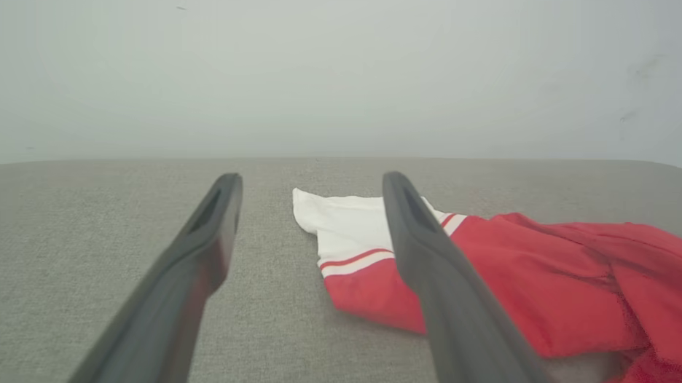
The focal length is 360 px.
[request] Tell me: pixel (524, 129) or pixel (595, 309), which is nearer the camera?
[reply] Pixel (595, 309).
[request] Tell me: pixel (606, 194) or pixel (657, 352), which is nearer the camera?
[reply] Pixel (657, 352).
[request] Tell me: pixel (611, 140) or pixel (468, 81), which is nearer the camera?
[reply] Pixel (468, 81).
[request] Range to pixel (178, 118)?
[reply] 22.1 inches.
